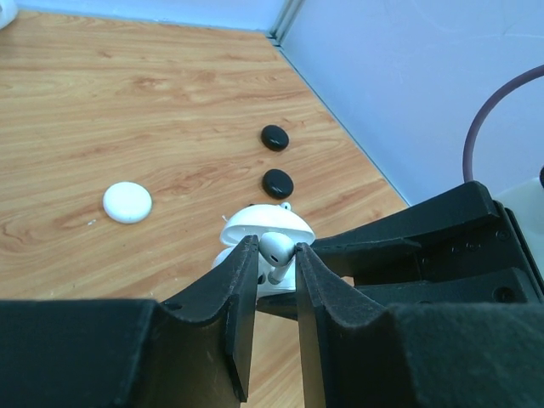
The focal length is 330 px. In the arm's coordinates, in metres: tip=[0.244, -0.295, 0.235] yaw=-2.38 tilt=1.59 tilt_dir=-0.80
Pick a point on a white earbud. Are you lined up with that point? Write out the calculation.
White earbud: at (276, 246)
Where the gripper would land if lowered vertically: (275, 248)
Gap right in the picture ≈ -0.002 m
Gap up in the picture ≈ -0.004 m
Picture right, in the arm's axes = (cos(yaw), sin(yaw)) = (cos(-2.38), sin(-2.38)) = (-0.724, -0.690)
Picture up, in the arm's axes = (-sin(yaw), cos(yaw)) = (0.690, -0.724)
Move = gap right · picture right + gap up · picture up = -0.002 · (-0.724, -0.690) + (-0.004) · (0.690, -0.724) = (-0.001, 0.004) m
New position = tip + move = (0.244, -0.295) + (-0.001, 0.004) = (0.243, -0.291) m
Distance to move = √((-0.001)² + 0.004²) = 0.004 m
Lined up (within 0.02 m)? 0.004 < 0.02, so yes
